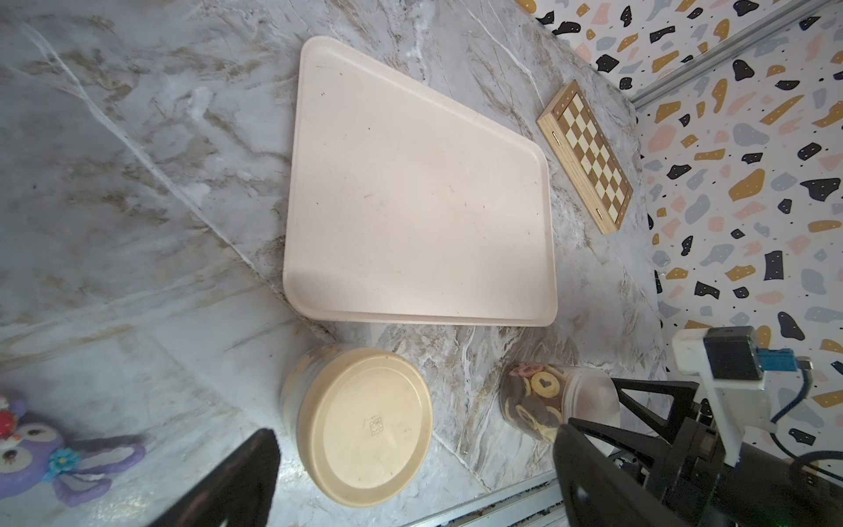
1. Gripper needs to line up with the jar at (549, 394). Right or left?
Right
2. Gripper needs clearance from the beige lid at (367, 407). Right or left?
Right
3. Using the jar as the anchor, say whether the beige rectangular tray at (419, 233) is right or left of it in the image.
Left
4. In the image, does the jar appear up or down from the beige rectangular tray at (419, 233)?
Down
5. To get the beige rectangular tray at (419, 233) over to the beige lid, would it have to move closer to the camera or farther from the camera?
Closer
